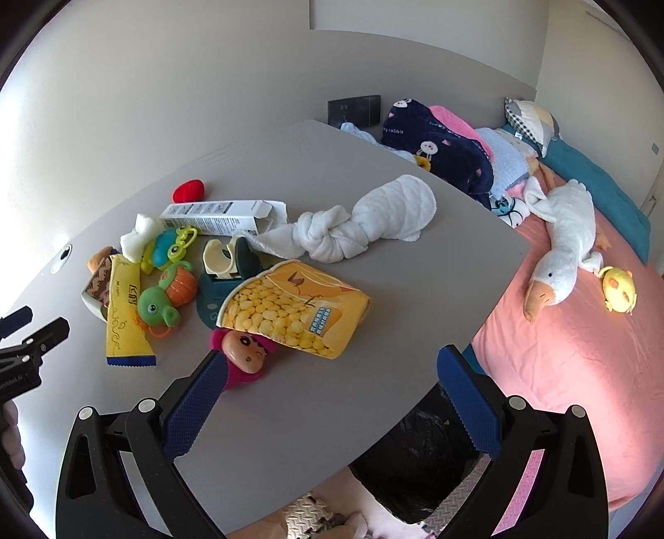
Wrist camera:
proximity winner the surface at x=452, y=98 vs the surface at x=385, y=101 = surface at x=385, y=101
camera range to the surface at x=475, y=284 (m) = 0.227
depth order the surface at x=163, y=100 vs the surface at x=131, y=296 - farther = surface at x=163, y=100
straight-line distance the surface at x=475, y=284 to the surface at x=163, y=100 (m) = 0.515
